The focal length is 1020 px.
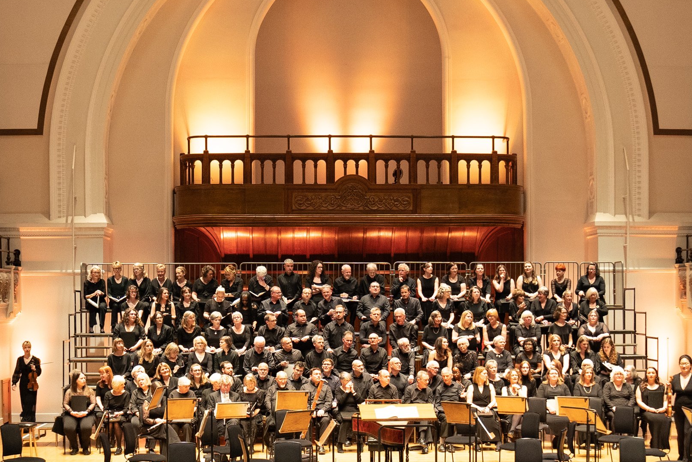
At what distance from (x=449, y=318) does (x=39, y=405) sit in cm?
692

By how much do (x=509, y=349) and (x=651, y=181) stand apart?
4.71 metres

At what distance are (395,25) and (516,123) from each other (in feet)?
9.58

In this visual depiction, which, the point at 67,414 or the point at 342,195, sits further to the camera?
the point at 342,195

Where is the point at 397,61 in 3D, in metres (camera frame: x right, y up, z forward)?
(0.96, 3.18, 19.04)

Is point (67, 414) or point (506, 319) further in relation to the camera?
point (506, 319)

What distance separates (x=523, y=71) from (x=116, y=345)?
876cm

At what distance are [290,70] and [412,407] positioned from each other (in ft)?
33.1

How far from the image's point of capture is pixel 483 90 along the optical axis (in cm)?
1866

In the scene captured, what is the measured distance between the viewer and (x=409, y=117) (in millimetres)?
19026

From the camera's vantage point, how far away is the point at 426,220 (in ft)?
56.6

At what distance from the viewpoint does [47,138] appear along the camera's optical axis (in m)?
17.0

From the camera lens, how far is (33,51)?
16905 millimetres

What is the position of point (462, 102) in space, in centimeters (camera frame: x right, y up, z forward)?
(213, 234, 1865)

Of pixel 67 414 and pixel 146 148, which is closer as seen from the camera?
pixel 67 414

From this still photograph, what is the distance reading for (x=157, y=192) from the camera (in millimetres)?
17823

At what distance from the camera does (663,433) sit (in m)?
11.3

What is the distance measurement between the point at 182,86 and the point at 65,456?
24.8ft

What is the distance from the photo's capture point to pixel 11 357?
660 inches

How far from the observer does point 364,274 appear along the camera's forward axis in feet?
52.5

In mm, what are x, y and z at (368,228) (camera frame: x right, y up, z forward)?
(382, 39, 17727)
